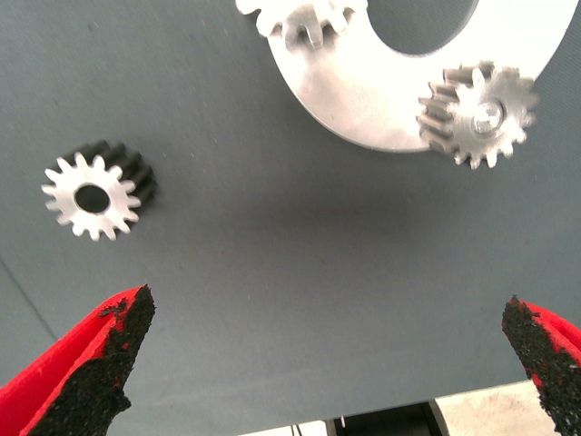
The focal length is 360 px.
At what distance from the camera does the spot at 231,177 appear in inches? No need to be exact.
7 inches
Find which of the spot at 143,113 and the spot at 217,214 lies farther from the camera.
the spot at 217,214
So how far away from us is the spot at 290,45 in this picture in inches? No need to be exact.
6 inches
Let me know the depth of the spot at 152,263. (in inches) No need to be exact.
8 inches
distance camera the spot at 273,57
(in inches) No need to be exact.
6 inches
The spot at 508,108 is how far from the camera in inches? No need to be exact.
6 inches
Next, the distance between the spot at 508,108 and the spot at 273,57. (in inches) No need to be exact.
4 inches
